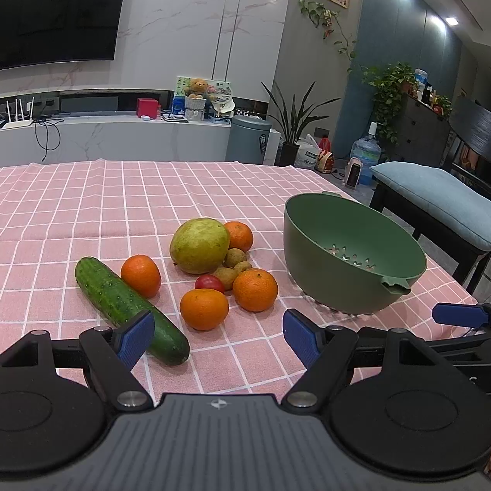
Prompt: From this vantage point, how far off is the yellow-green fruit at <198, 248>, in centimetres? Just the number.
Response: 30.7

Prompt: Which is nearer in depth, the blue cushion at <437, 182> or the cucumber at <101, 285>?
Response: cucumber

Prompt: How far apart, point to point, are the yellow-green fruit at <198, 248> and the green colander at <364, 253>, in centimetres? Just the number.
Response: 25.3

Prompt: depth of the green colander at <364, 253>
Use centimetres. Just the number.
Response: 39.4

